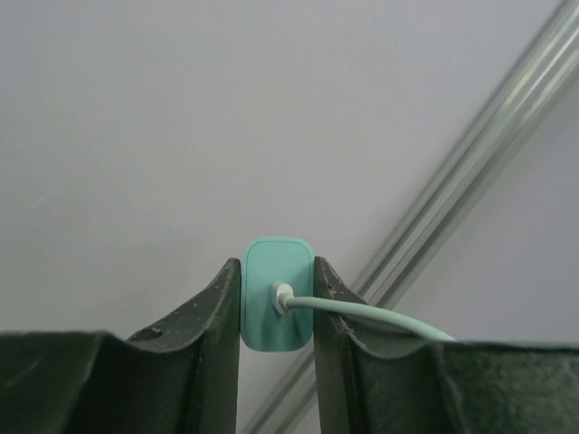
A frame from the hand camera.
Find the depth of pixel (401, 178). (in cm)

Approximately 33.1 centimeters.

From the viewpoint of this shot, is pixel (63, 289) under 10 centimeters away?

No.

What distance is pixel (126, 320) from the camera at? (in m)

Approximately 0.315 meters.

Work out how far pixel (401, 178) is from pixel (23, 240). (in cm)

Approximately 31.7 centimeters.

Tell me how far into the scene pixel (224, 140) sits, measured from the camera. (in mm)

Approximately 277 millimeters.

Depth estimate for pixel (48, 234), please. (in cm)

Approximately 26.7 centimeters.

